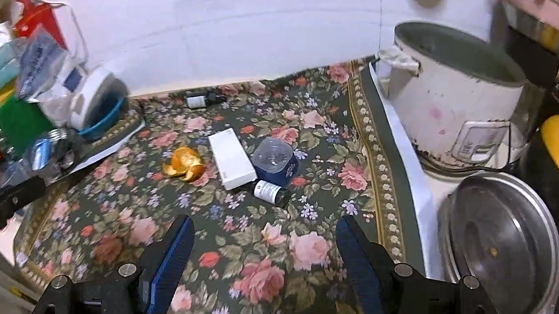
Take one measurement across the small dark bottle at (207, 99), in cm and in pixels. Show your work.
Real size ≈ 9.5 cm
Edge pixels: (186, 104), (224, 96)
Apparent size = sqrt((224 - 186)^2 + (104 - 96)^2) = 39 px
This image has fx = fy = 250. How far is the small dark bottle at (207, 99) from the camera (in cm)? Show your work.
Depth = focal length * real size / apparent size = 250 * 9.5 / 39 = 60.9 cm
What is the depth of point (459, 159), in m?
0.298
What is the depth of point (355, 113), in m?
0.434
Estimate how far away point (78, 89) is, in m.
0.511
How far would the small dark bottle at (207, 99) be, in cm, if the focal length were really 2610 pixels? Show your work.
Depth = focal length * real size / apparent size = 2610 * 9.5 / 39 = 635.8 cm
